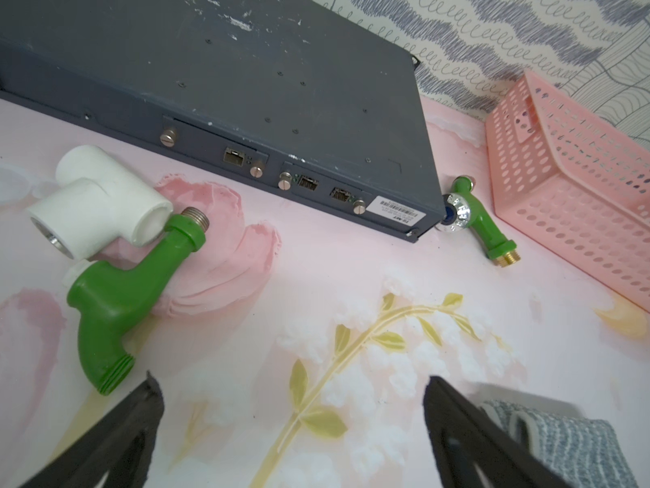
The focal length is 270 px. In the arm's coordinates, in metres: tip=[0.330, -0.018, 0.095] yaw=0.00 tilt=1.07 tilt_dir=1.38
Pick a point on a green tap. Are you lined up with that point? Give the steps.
Green tap: at (119, 296)
Where the gripper would land if lowered vertically: (248, 406)
Gap right in the image ≈ -0.080 m
Gap up in the image ≈ 0.046 m
Image right, in the arm's axes = (cos(yaw), sin(yaw)) = (cos(0.00), sin(0.00)) = (1.000, 0.000)
Image up, in the arm's axes = (-sin(yaw), cos(yaw)) = (0.000, 1.000)
Move = gap right × image right + gap up × image up = -0.080 × (1.000, 0.000) + 0.046 × (0.000, 1.000) = (-0.080, 0.046) m
New position = tip + move = (0.330, -0.018) + (-0.080, 0.046) = (0.250, 0.028) m
Distance to move = √((-0.080)² + 0.046²) = 0.092 m
Lined up (within 0.02 m)? 0.092 ≥ 0.02, so no
